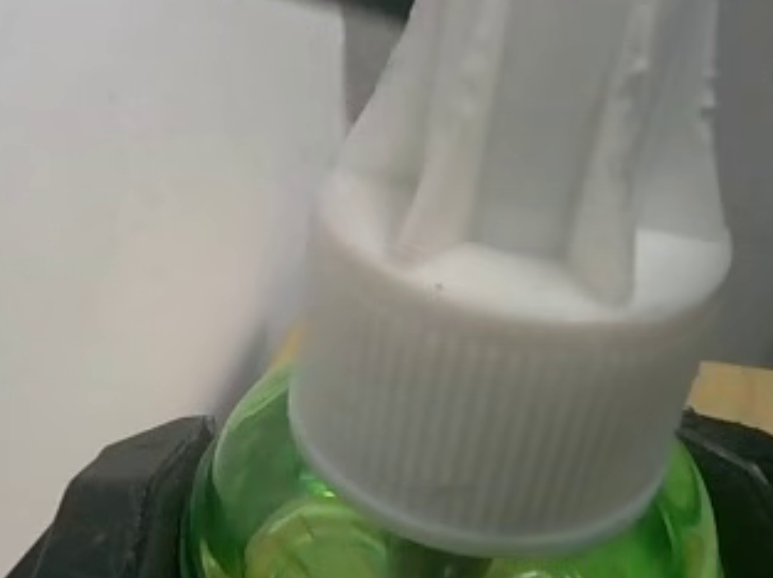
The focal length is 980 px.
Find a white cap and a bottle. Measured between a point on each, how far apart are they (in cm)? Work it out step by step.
White cap: pixel (519, 260), depth ≈ 5.7 cm
Bottle: pixel (453, 576), depth ≈ 6.5 cm
Gap in the image plane ≈ 2.0 cm
Depth gap = 6.5 − 5.7 = 0.8 cm
Distance = √(gap in the image plane² + depth gap²) = √(2.0² + 0.8²) = 2.2 cm
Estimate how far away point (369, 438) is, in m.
0.061
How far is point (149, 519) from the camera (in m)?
0.071
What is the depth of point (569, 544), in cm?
6.3
